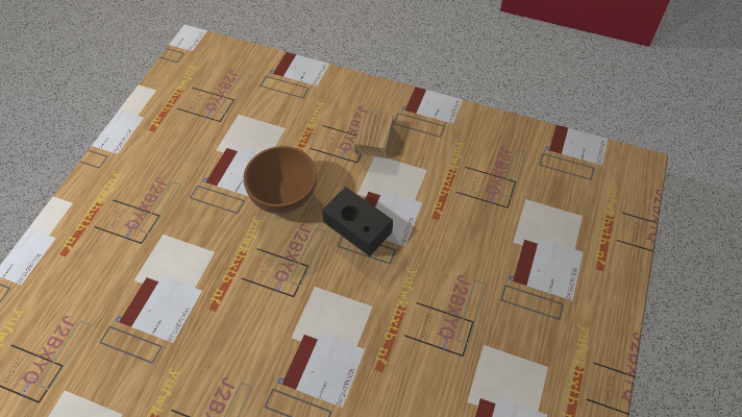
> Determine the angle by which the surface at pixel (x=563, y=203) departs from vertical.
90 deg.
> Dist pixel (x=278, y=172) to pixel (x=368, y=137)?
5 inches.
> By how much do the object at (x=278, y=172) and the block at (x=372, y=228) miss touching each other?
1 inch.
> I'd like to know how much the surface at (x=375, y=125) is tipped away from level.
0 deg.
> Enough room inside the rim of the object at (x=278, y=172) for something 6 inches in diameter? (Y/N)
N.
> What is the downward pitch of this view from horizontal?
58 deg.
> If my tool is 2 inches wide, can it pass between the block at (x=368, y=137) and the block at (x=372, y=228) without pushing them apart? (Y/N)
Y.
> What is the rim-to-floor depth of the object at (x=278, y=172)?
2 inches.
